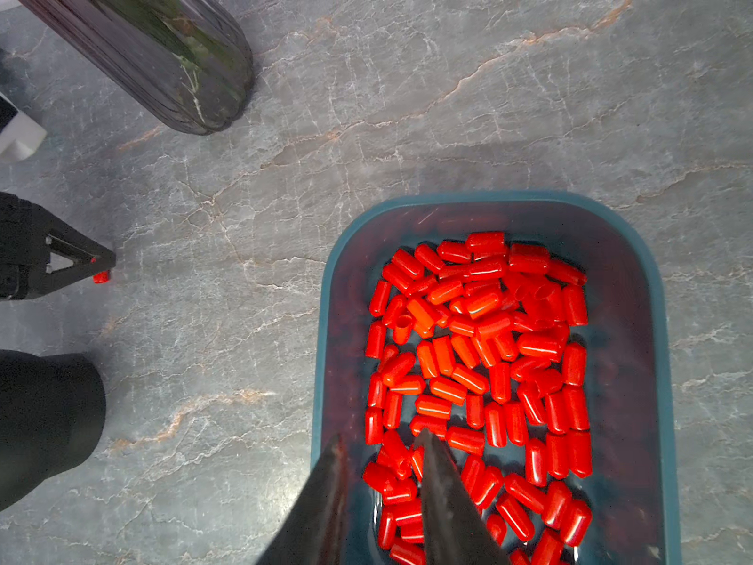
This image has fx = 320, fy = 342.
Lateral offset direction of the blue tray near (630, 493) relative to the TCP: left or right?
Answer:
right
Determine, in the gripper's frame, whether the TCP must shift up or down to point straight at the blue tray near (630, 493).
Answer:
down
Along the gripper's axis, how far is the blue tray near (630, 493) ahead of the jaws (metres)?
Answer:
0.033
